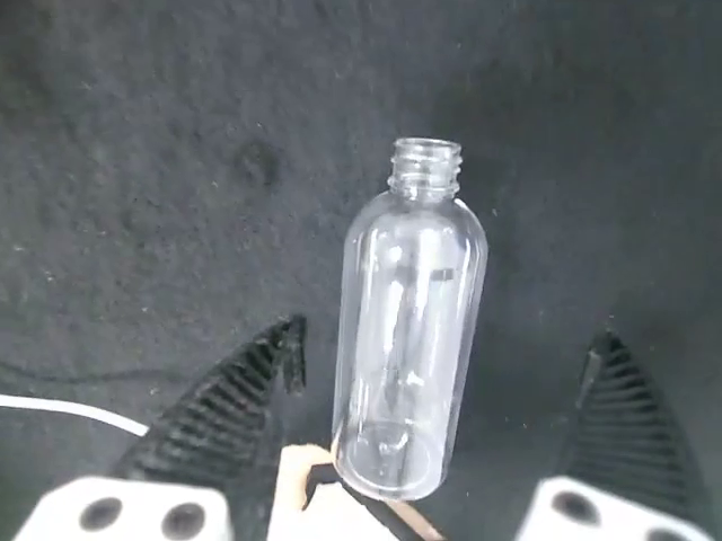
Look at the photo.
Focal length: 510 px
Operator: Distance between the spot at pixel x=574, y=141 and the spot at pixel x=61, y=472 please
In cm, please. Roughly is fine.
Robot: 23
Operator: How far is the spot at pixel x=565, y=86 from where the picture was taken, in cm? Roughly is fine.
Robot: 15
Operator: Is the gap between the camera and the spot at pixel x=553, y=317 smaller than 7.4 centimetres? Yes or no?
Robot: no
